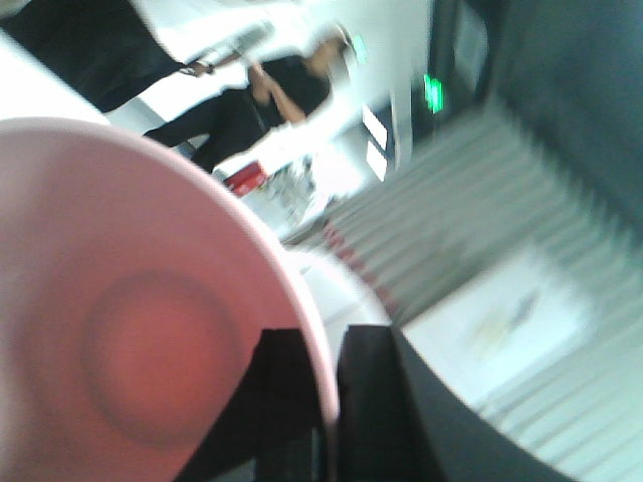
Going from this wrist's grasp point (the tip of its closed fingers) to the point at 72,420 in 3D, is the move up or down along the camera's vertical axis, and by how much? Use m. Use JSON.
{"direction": "down", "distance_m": 0.024}

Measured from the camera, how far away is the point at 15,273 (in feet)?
0.441

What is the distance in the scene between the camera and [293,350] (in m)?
0.099

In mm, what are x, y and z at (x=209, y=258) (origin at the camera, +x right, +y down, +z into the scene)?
(-30, 8, 135)

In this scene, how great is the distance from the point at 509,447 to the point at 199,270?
0.306ft

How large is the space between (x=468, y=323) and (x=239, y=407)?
8.765ft

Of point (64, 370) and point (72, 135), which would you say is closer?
point (72, 135)

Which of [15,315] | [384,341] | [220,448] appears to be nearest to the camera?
[220,448]

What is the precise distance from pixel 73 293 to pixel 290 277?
3.31 inches

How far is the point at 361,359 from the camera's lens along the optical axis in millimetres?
95

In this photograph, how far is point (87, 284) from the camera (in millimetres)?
143

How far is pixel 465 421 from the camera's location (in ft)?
0.254

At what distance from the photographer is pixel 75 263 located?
0.139 m

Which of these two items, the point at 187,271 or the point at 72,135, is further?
the point at 187,271

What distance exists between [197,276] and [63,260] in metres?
0.037

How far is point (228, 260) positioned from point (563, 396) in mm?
2781

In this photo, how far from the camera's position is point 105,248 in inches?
5.47

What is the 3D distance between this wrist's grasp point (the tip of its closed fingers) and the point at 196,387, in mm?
46

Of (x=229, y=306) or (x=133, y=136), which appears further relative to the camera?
(x=229, y=306)

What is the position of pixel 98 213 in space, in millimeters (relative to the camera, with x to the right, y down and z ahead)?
(-58, -4, 130)

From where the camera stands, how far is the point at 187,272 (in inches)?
5.55

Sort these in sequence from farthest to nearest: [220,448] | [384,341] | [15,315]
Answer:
[15,315] → [384,341] → [220,448]

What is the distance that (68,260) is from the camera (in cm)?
13.9

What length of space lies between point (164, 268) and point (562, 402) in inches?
109.30

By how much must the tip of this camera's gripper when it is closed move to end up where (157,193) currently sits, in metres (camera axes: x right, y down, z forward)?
(-0.042, -0.041, 0.005)

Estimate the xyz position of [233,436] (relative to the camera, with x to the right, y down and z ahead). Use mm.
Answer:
(-13, 31, 75)

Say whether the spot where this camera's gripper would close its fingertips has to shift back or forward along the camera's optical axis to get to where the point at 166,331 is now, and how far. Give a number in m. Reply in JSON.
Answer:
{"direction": "forward", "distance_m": 0.026}
